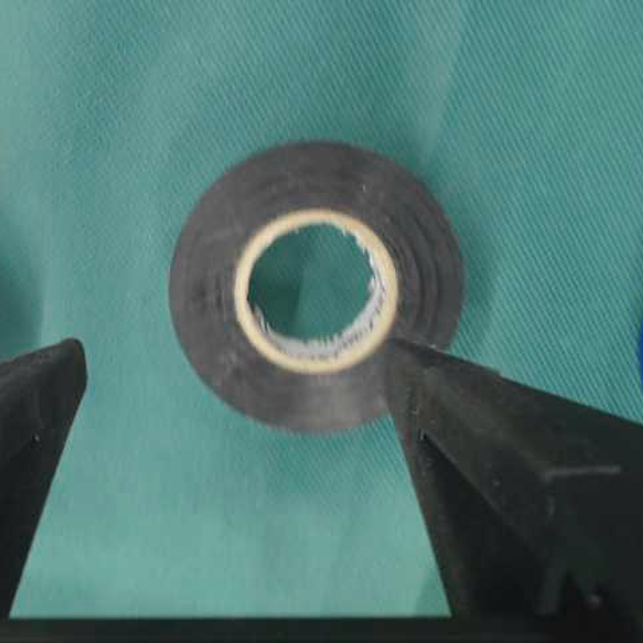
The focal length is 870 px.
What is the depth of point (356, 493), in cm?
21.7
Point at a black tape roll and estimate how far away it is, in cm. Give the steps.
Position in the image: (335, 177)
Edges: (218, 393), (408, 173)
Apparent size = √((408 - 218)² + (393 - 173)²) = 291 px
Real size ≈ 6.3 cm
Depth = focal length · real size / apparent size = 870 · 6.3 / 291 = 18.8 cm
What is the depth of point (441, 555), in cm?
12.4
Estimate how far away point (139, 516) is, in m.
0.218
